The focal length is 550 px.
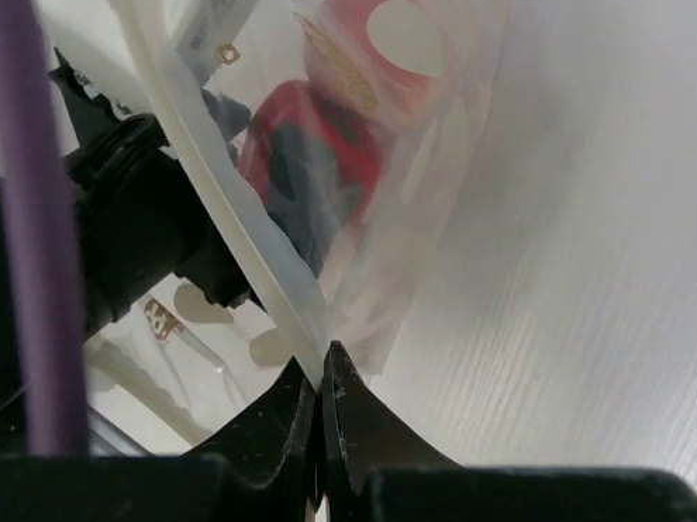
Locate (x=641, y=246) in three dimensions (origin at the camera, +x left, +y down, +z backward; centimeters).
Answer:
(-14.4, -0.7, -27.3)

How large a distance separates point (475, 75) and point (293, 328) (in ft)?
0.78

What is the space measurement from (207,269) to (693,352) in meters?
0.23

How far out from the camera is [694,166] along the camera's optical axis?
0.868ft

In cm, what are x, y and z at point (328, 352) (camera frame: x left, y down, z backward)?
(0.5, 2.2, -13.3)

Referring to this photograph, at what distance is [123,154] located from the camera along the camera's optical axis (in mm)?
186

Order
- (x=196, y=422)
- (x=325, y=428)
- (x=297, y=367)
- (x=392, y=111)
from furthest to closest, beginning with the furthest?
(x=196, y=422) → (x=392, y=111) → (x=297, y=367) → (x=325, y=428)

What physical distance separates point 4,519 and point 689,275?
295 millimetres

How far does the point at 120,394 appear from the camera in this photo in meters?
0.43

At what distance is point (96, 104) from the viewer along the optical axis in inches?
7.70

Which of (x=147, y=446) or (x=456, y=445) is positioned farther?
(x=147, y=446)

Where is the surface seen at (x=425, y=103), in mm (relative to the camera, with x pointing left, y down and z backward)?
(-44, -91, -321)

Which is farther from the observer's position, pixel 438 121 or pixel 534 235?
pixel 438 121

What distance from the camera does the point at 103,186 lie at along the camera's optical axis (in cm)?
18.1

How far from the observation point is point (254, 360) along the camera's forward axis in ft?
1.22

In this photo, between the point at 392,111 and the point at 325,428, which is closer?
the point at 325,428

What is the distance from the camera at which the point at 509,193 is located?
303 millimetres

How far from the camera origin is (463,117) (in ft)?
1.04

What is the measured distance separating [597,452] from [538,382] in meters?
0.04

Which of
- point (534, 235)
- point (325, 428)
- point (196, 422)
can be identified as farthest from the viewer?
point (196, 422)

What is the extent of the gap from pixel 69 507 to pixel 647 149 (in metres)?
0.30

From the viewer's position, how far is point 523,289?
29.7 cm

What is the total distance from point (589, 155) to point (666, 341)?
0.10 meters
